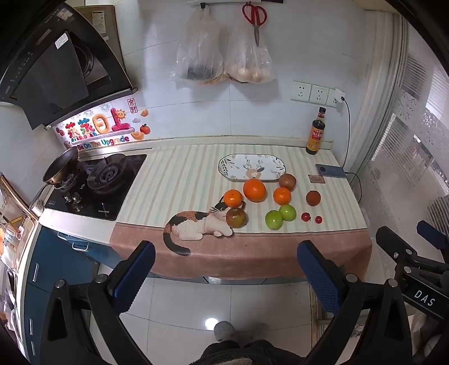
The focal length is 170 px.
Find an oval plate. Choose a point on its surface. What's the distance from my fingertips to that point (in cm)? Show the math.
Where the fingertips would meet: at (225, 235), depth: about 13.1 cm
Oval plate: at (252, 166), depth: about 72.7 cm
Ahead = object depth - fingertip depth = 72.7 - 13.1 = 59.6 cm
Right of the fingertips: about 11.1 cm
Down from the fingertips: about -13.7 cm
Distance = sqrt(ahead^2 + right^2 + down^2) = sqrt(59.6^2 + 11.1^2 + (-13.7)^2) = 62.2 cm
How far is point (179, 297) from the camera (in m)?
1.05
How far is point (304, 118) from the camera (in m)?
0.71
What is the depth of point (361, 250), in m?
0.48
